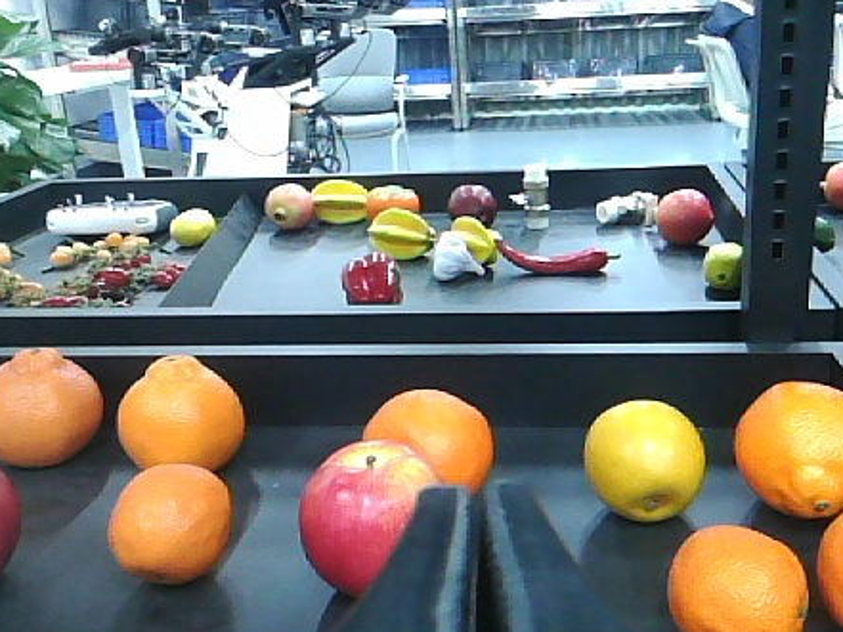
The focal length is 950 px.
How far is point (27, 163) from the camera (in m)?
2.47
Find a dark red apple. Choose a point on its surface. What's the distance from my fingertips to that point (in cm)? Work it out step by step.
Where the fingertips would meet: pixel (467, 557), depth ≈ 12.0 cm
Dark red apple: pixel (687, 212), depth ≈ 128.9 cm
Forward = object depth - fingertip depth = 128.9 - 12.0 = 116.9 cm
Right of the fingertips ≈ 29.9 cm
Down from the fingertips ≈ -17.7 cm
Straight-line distance = √(forward² + right² + down²) = √(116.9² + 29.9² + (-17.7)²) = 122.0 cm
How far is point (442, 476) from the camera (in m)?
0.65
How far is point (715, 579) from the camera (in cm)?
50.6
